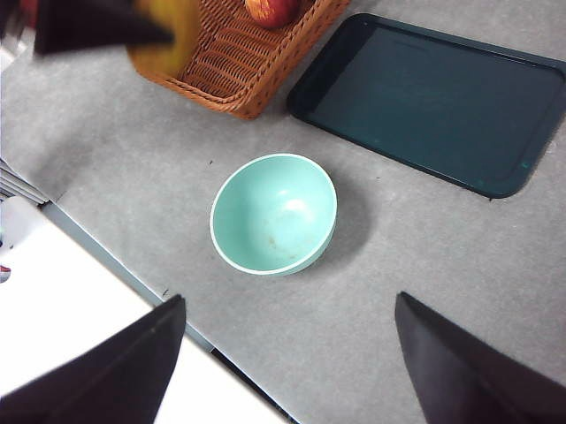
Between the dark tray seen at <424, 98> and the point at <263, 363>, the one that lies farther from the camera is the dark tray seen at <424, 98>.
The dark tray seen at <424, 98> lies at a distance from the point at <263, 363> of about 31.1 centimeters.
The camera is separated from the point at <275, 112> by 47.9 centimeters.
The camera's distance to the point at <203, 100> comes out to 43.2 centimeters.
Going straight from the point at <402, 296> to the point at <203, 352> covers 30.5 centimeters.
As for the point at <522, 332> and the point at <402, 296>, the farther away is the point at <522, 332>.
The camera depth at the point at <518, 351> is 30.7 centimeters.
